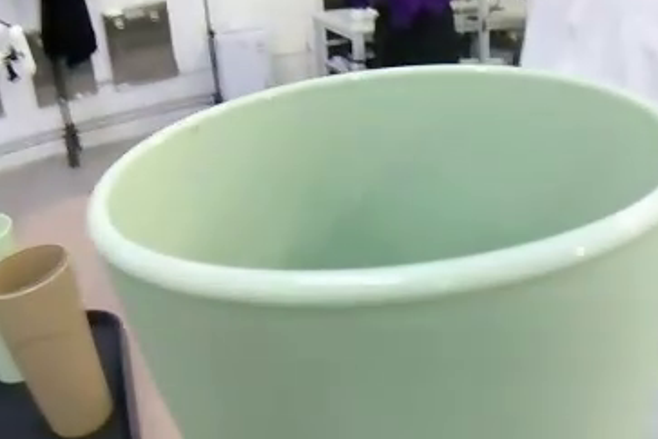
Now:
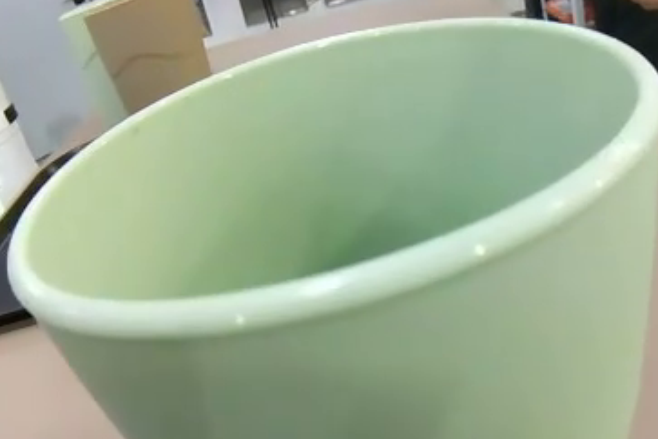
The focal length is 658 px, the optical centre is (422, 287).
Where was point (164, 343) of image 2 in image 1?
on the gripper
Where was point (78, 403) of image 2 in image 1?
out of view
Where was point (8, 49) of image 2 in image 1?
out of view
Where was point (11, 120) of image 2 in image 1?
out of view
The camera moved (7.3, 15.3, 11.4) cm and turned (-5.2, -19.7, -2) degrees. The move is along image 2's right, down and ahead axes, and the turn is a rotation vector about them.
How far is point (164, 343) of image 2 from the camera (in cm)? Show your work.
In image 1: it moves with the camera, so can't triangulate
Depth by eye ≈ 5.1 cm
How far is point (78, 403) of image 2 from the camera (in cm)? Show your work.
In image 1: out of view, so can't triangulate
Depth by eye ≈ 30.6 cm
